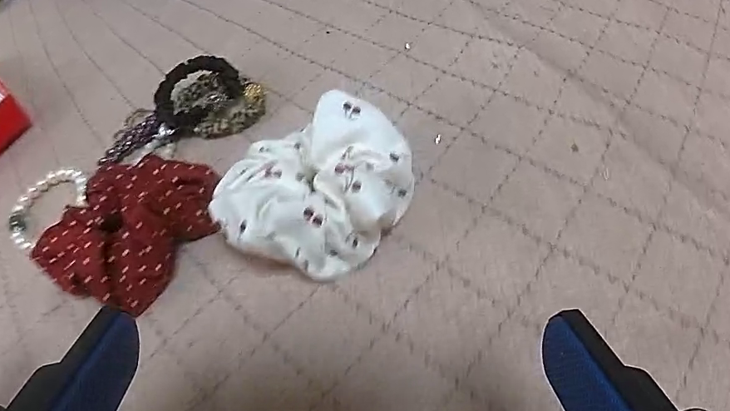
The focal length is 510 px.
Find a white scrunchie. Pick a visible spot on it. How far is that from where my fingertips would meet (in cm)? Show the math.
Where the fingertips would meet: at (344, 308), depth ≈ 12.9 cm
White scrunchie: at (320, 196), depth ≈ 19.6 cm
Forward = object depth - fingertip depth = 19.6 - 12.9 = 6.7 cm
Right of the fingertips ≈ -0.9 cm
Down from the fingertips ≈ -2.5 cm
Straight-line distance = √(forward² + right² + down²) = √(6.7² + (-0.9)² + (-2.5)²) = 7.2 cm
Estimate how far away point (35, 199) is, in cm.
30.5
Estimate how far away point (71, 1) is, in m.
0.564
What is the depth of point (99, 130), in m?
0.338
